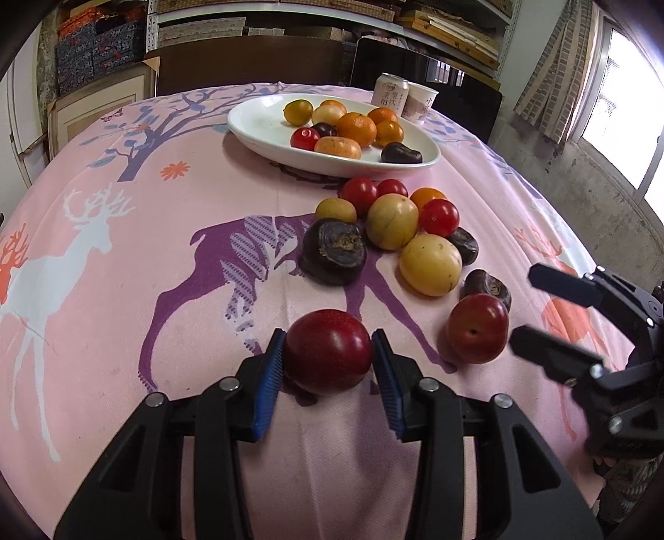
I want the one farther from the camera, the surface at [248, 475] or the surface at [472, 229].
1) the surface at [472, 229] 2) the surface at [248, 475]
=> 1
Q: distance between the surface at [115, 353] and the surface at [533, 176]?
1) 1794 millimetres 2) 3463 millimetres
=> 1
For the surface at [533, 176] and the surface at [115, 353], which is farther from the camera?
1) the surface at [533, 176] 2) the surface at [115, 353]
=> 1
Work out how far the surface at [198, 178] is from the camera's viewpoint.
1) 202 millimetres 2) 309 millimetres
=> 1
